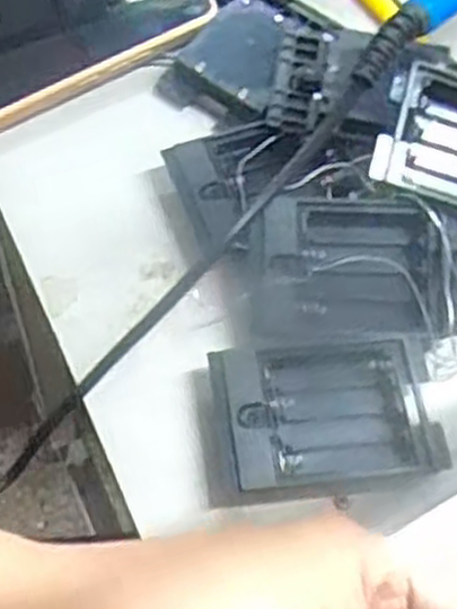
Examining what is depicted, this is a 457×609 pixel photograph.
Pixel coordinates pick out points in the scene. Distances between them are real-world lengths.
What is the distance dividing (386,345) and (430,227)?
51mm

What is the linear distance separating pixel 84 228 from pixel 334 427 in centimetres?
13.1

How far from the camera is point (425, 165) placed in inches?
14.13

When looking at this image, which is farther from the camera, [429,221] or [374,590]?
[429,221]

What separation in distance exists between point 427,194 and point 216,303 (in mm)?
94

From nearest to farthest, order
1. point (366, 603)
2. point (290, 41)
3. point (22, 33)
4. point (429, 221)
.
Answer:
point (366, 603) → point (429, 221) → point (290, 41) → point (22, 33)

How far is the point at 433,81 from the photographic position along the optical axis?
1.192 ft

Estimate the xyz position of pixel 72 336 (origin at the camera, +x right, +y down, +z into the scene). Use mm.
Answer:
(-62, 13, 347)

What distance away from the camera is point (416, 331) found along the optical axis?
0.354 metres

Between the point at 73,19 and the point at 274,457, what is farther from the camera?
the point at 73,19

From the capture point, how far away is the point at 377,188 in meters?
0.353

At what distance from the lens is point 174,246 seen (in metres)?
0.369

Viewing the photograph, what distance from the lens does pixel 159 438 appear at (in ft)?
1.107

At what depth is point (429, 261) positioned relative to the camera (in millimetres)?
358

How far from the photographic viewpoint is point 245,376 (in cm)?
33.5

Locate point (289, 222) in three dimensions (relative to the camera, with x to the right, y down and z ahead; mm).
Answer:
(24, -32, 351)

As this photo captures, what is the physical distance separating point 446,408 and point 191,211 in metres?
0.128

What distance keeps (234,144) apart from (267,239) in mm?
53

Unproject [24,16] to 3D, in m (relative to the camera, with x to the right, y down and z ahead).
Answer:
(-0.105, -0.148, 0.442)

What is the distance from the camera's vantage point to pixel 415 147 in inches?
14.08

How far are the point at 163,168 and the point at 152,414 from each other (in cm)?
11.2

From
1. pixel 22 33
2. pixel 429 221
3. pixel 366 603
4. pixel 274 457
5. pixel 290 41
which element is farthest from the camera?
pixel 22 33

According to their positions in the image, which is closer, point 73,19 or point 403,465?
point 403,465
